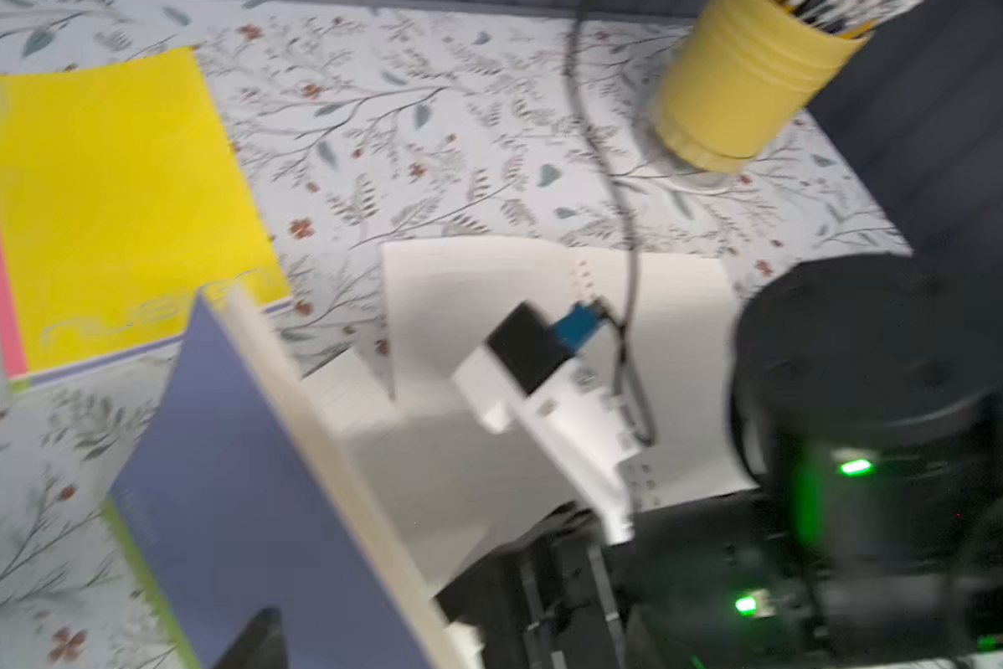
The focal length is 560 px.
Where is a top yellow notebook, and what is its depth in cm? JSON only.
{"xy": [116, 217], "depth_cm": 34.8}
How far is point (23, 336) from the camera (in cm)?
29.7
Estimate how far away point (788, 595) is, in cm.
16.6
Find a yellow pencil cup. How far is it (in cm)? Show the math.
Position in the image: (753, 63)
Endpoints: (684, 44), (795, 111)
Size in the image = sqrt((795 - 684)^2 + (111 - 44)^2) = 130 px
Actual size ≈ 10.2 cm
Depth = focal length * actual size / size in the image = 560 * 10.2 / 130 = 43.9 cm
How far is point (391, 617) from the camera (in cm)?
15.6
